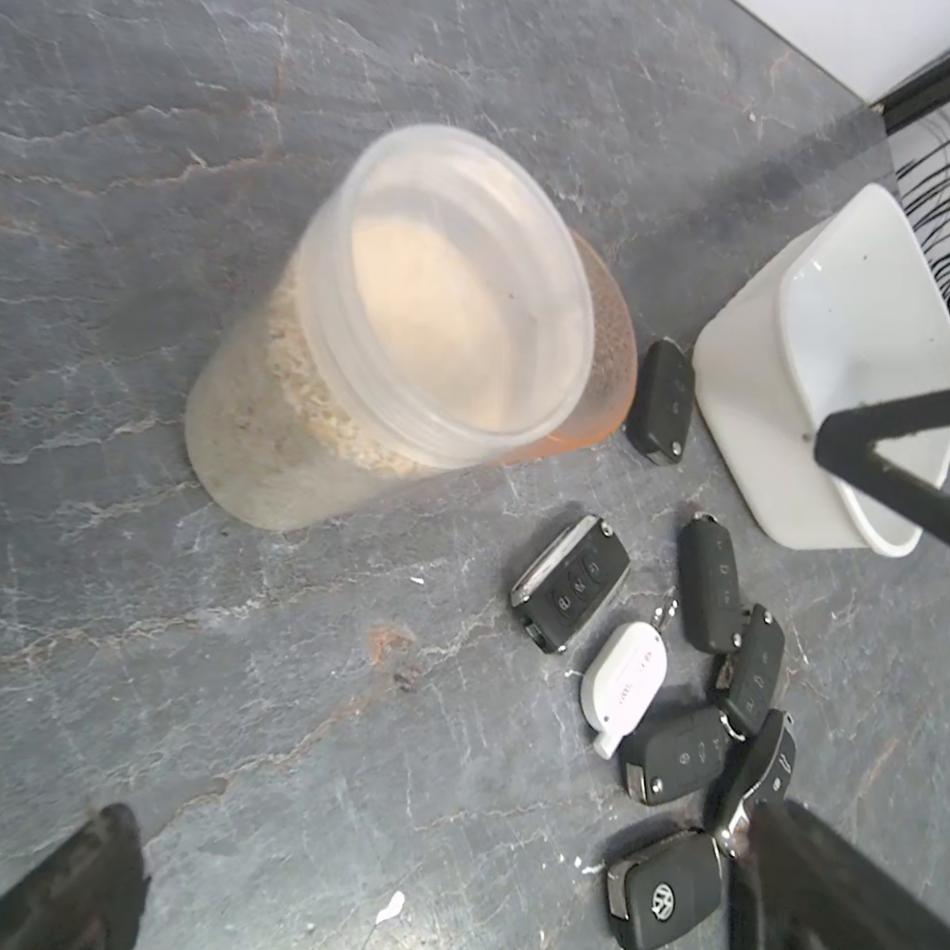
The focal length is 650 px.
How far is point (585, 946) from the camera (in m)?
0.263
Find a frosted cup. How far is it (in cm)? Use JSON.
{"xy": [411, 357], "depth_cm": 11.8}
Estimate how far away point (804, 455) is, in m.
0.336
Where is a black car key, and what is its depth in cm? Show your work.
Location: (667, 881)
Edge pixels: (646, 848), (685, 932)
Apparent span = sqrt((685 - 646)**2 + (932 - 848)**2) = 93 px
True span ~ 3.7 cm
Depth = focal length * true span / apparent span = 650 * 3.7 / 93 = 25.9 cm
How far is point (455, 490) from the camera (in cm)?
27.0
